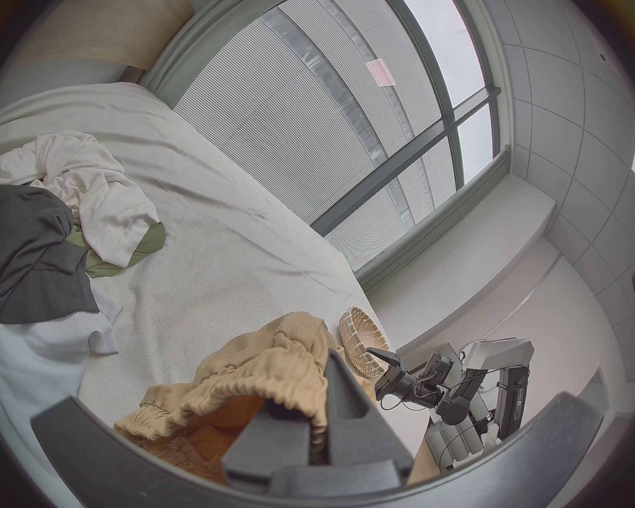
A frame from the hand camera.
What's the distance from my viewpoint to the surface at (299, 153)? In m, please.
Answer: 1.121
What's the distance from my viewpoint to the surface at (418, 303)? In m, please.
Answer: 1.744
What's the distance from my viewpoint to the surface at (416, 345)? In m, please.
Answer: 1.883
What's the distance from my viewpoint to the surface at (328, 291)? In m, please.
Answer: 0.745
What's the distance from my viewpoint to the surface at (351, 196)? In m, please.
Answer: 1.429
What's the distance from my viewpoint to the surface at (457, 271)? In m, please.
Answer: 1.630
